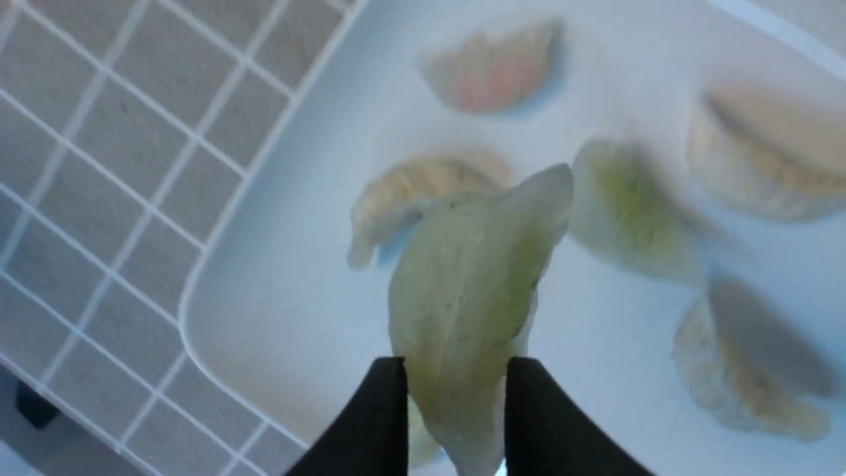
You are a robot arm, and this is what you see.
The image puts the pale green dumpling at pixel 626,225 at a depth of 200 mm.
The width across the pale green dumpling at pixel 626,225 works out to 31 mm.
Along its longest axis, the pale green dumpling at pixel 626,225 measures 52 mm.
